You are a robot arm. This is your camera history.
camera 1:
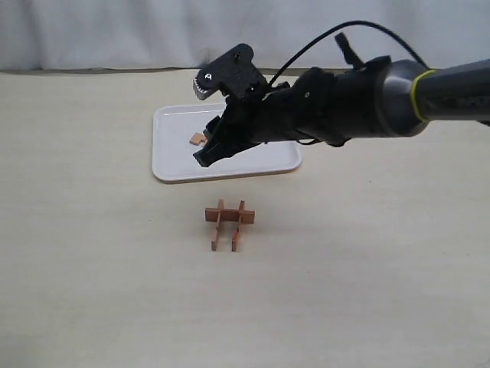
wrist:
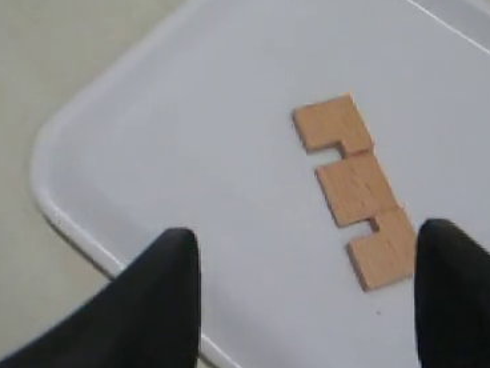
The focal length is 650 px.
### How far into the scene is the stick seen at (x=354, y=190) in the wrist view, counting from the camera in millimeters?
254 mm

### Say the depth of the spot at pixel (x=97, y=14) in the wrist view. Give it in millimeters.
281 mm

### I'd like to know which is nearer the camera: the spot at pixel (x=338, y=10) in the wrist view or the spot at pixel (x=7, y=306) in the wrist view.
The spot at pixel (x=7, y=306) in the wrist view

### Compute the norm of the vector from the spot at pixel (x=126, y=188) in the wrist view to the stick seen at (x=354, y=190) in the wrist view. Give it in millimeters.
87 mm

